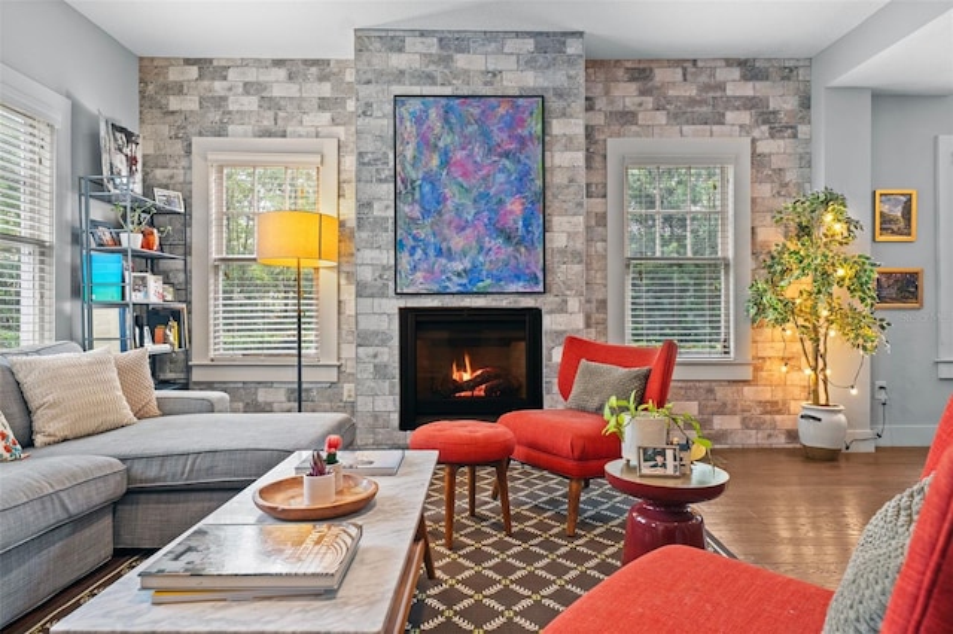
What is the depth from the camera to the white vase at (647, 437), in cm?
211.7
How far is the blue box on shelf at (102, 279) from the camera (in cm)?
368.9
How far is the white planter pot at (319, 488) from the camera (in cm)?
156.6
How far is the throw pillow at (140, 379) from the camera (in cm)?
303.5
